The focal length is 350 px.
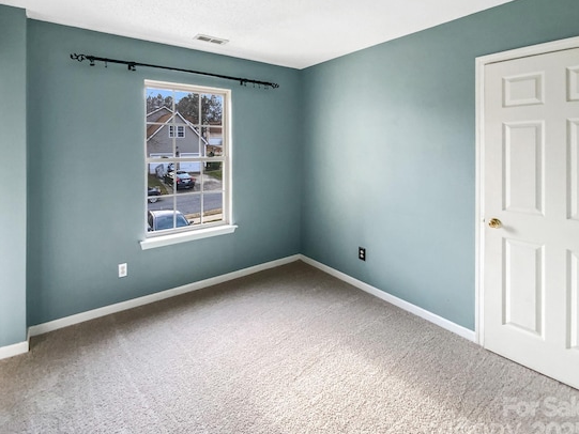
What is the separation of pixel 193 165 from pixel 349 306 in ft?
6.68

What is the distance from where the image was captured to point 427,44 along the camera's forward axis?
285 cm

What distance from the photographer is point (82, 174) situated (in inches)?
109

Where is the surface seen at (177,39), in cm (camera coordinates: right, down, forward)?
(-98, -156, 297)

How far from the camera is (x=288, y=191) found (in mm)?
4250

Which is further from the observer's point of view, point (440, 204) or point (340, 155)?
point (340, 155)

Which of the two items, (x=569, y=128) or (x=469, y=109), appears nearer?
(x=569, y=128)

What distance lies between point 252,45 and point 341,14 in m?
1.02

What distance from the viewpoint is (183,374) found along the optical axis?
89.4 inches

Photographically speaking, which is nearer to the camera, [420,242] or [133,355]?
[133,355]

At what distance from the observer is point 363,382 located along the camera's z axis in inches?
89.0

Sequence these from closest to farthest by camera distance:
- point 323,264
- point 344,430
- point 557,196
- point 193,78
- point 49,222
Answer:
point 344,430 < point 557,196 < point 49,222 < point 193,78 < point 323,264

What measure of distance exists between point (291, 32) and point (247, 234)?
210 cm

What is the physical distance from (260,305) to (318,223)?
1302 mm

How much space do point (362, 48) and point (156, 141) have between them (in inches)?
84.6

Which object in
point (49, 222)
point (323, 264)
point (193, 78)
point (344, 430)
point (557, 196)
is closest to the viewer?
point (344, 430)

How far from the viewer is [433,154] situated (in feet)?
9.58

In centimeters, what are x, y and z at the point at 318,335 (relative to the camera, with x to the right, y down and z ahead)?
(22, 92, 281)

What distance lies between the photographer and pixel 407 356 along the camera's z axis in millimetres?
2545

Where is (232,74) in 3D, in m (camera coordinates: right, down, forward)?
(-0.59, -1.49, 3.57)

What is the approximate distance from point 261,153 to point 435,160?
1.83 m

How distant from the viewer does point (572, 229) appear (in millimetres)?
2208

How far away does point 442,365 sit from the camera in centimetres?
246
